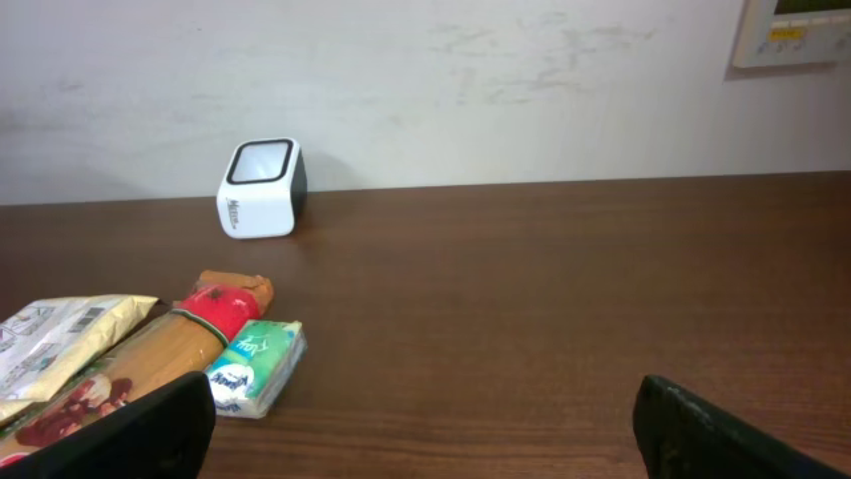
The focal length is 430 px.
Q: Determine whether the teal packet @ (x=249, y=373) is positioned to the right of the gripper in the frame.
A: no
Q: How far into the scene is the teal packet @ (x=249, y=373), counting from the camera in cm?
A: 29.9
